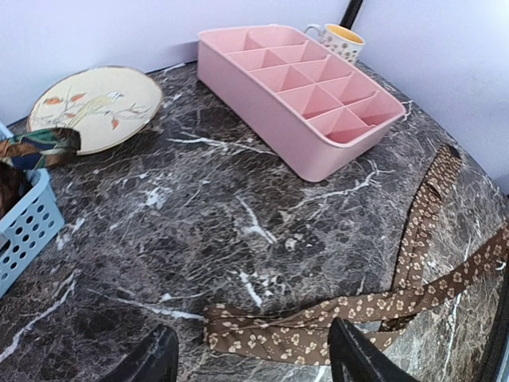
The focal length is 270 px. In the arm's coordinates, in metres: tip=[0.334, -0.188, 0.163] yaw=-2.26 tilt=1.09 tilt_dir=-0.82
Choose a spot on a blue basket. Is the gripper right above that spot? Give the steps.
Blue basket: at (34, 220)
Going straight down, the gripper lands at: (214, 356)
Offset right in the picture ≈ -0.178 m
Offset up in the picture ≈ 0.087 m
Picture right, in the arm's axes = (cos(yaw), sin(yaw)) = (cos(-2.26), sin(-2.26)) = (-0.636, -0.772)
Picture up, in the arm's axes = (-sin(yaw), cos(yaw)) = (0.772, -0.636)
Move = offset right · picture right + offset up · picture up = -0.178 · (-0.636, -0.772) + 0.087 · (0.772, -0.636) = (0.180, 0.082) m
Target = tip + move = (0.334, -0.188) + (0.180, 0.082) = (0.514, -0.106) m
Length of the move = √(0.180² + 0.082²) = 0.198 m
Lined up (within 0.02 m)? 0.198 ≥ 0.02, so no
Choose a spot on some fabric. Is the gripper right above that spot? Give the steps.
Fabric: at (294, 338)
Going straight down, the gripper lands at: (214, 356)
Offset right in the picture ≈ 0.076 m
Offset up in the picture ≈ 0.018 m
Picture right, in the arm's axes = (cos(yaw), sin(yaw)) = (cos(-2.26), sin(-2.26)) = (-0.636, -0.772)
Picture up, in the arm's axes = (-sin(yaw), cos(yaw)) = (0.772, -0.636)
Move = offset right · picture right + offset up · picture up = 0.076 · (-0.636, -0.772) + 0.018 · (0.772, -0.636) = (-0.034, -0.070) m
Target = tip + move = (0.334, -0.188) + (-0.034, -0.070) = (0.300, -0.258) m
Length of the move = √((-0.034)² + (-0.070)²) = 0.078 m
Lined up (within 0.02 m)? 0.078 ≥ 0.02, so no
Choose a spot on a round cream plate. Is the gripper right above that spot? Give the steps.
Round cream plate: at (106, 103)
Going straight down, the gripper lands at: (214, 356)
Offset right in the picture ≈ -0.183 m
Offset up in the picture ≈ 0.307 m
Picture right, in the arm's axes = (cos(yaw), sin(yaw)) = (cos(-2.26), sin(-2.26)) = (-0.636, -0.772)
Picture up, in the arm's axes = (-sin(yaw), cos(yaw)) = (0.772, -0.636)
Move = offset right · picture right + offset up · picture up = -0.183 · (-0.636, -0.772) + 0.307 · (0.772, -0.636) = (0.353, -0.054) m
Target = tip + move = (0.334, -0.188) + (0.353, -0.054) = (0.687, -0.242) m
Length of the move = √(0.353² + (-0.054)²) = 0.357 m
Lined up (within 0.02 m)? 0.357 ≥ 0.02, so no
